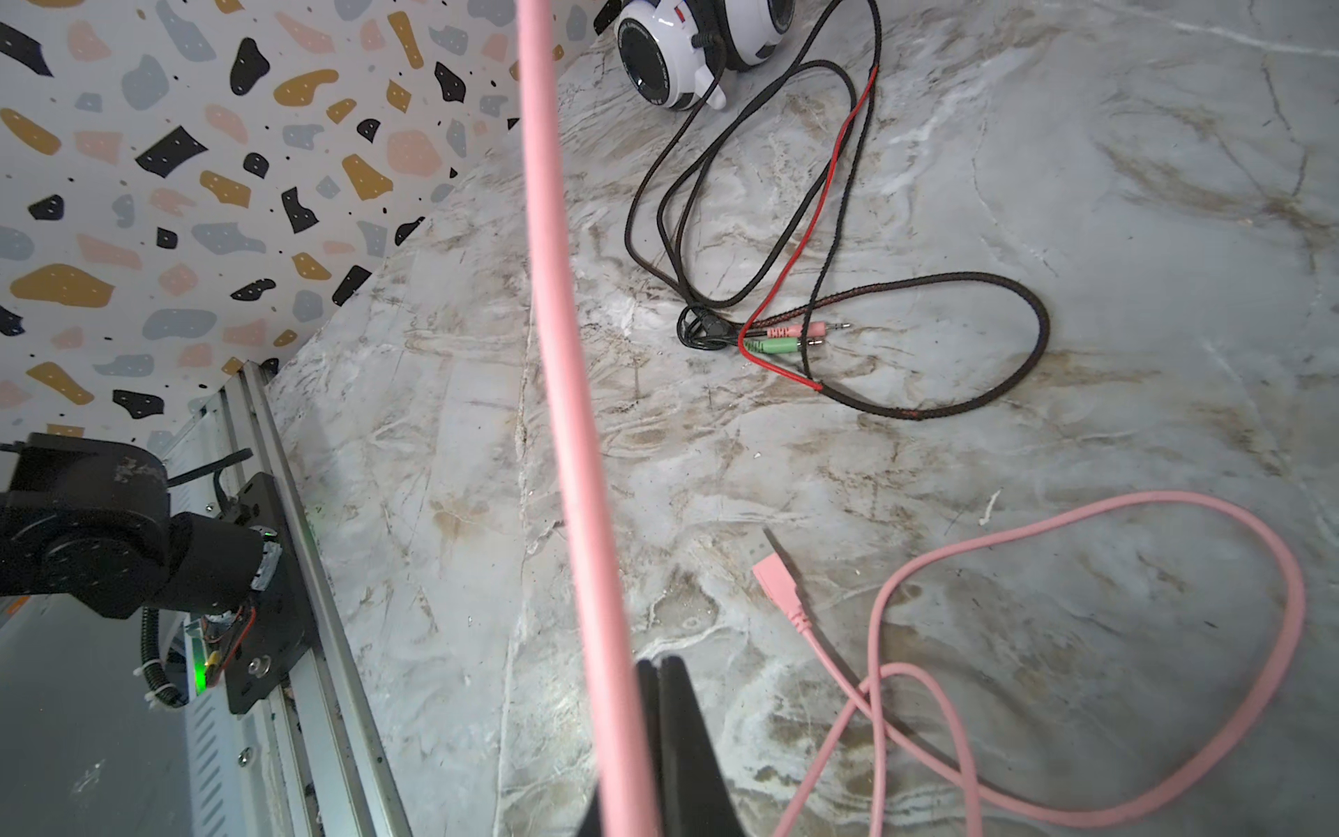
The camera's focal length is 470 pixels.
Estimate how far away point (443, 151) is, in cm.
61.3
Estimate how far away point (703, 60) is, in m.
0.393
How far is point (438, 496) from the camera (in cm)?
35.2
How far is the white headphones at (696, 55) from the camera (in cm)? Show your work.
Real size ≈ 13.3 cm
Opposite edges: (620, 55), (770, 55)
Apparent size = 770 - 620 = 150 px
Distance = focal length × real size / apparent size = 470 × 13.3 / 150 = 41.7 cm
